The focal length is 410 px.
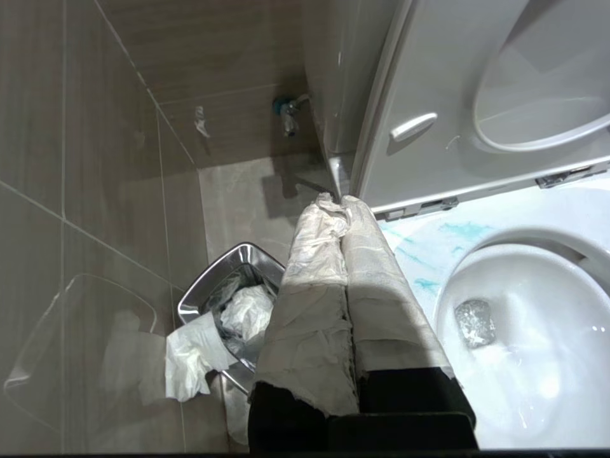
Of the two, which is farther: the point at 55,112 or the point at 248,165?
the point at 248,165

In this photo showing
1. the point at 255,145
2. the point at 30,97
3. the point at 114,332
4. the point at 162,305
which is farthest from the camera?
the point at 255,145

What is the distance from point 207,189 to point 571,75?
0.767 m

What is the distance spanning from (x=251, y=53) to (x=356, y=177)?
0.362 metres

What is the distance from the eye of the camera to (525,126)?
433mm

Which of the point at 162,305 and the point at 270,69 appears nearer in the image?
the point at 162,305

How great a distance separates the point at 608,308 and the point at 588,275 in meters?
0.049

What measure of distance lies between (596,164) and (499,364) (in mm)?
320

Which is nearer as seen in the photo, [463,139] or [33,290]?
[33,290]

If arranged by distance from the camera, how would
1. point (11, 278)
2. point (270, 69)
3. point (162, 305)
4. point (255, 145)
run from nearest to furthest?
point (11, 278), point (162, 305), point (270, 69), point (255, 145)

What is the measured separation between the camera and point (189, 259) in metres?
0.786

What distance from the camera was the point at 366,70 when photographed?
1.250ft

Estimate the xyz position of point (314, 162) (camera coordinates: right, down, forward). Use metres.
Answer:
(0.023, -0.159, 1.004)

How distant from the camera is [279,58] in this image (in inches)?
27.55

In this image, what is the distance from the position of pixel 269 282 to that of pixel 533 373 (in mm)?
417

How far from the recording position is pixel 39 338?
0.950ft

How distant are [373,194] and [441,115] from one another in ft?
0.409

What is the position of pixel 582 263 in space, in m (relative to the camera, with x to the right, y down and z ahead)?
(0.375, 0.046, 0.558)

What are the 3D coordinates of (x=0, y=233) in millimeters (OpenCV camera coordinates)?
(-203, 3, 267)

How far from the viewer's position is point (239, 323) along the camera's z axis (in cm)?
73.2

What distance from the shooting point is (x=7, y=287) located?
10.42 inches

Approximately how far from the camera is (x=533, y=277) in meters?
0.607

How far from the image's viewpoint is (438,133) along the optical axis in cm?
38.3
